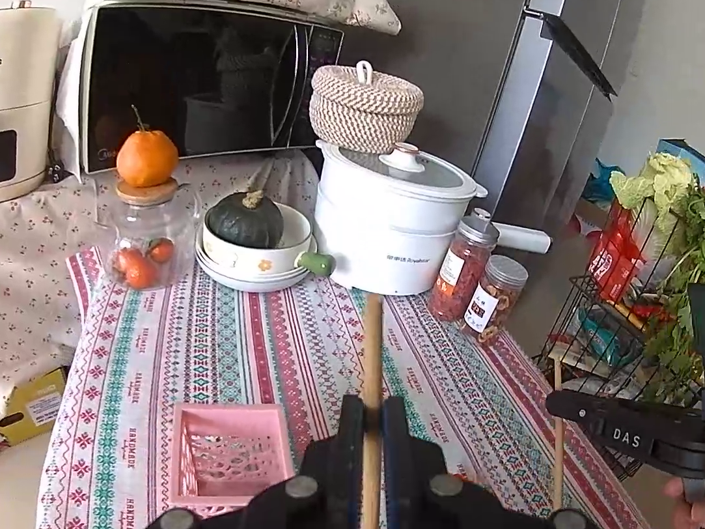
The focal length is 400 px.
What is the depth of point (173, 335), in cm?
41.3
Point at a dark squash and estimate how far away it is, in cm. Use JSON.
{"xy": [246, 219], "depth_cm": 47.1}
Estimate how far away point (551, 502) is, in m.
0.347
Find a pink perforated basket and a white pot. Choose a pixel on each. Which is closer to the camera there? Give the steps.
Pink perforated basket: pixel (232, 451), depth ≈ 27.2 cm
White pot: pixel (376, 257), depth ≈ 52.7 cm
Compare the depths: 27.2 < 52.7
Closer: pink perforated basket
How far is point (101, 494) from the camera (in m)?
0.244
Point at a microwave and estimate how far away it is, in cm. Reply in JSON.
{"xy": [217, 75], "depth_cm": 50.1}
